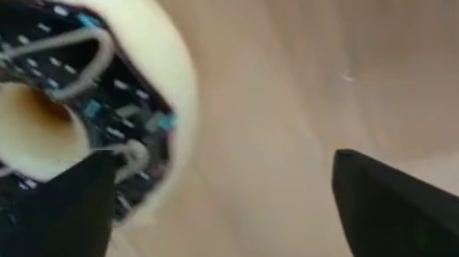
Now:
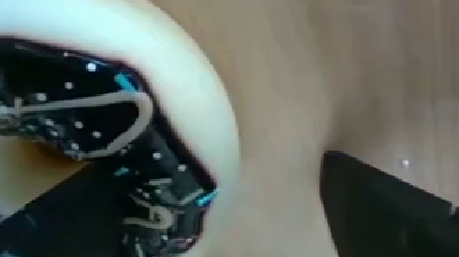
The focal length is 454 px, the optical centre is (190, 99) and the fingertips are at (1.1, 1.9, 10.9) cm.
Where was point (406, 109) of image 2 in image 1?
[340, 26]
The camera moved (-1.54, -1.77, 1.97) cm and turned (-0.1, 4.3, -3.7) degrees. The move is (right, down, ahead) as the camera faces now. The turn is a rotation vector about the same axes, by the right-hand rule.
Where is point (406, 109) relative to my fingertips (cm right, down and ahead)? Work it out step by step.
Same point in image 1: (340, 26)
Lens distortion: small
With the camera's turn undone = (340, 26) rotated by (0.1, -4.3, 3.7) degrees = (307, 35)
Parallax in x = 307 − 406 = -99 px
Pixels from centre = 307 − 190 = 117 px
Depth = (focal length × move right − pixels from centre × move ahead) / parallax = (454 × (-1.54) − 117 × 1.97) / (-99) = (-699.16 − 230.49) / (-99) = -929.65 / (-99) = 9.4 cm
Right of the camera = (x − centre x) × depth / focal length = (406 − 190) × 9.4 / 454 = 4.5 cm
Down from the camera = (y − centre y) × depth / focal length = (109 − 99) × 9.4 / 454 = 0.2 cm
From the fingertips = (right, down, depth) − fingertips = (4.5, 0.2, 9.4) − (1.1, 1.9, 10.9) = (3.4, -1.7, -1.5) cm
Between the fingers? no
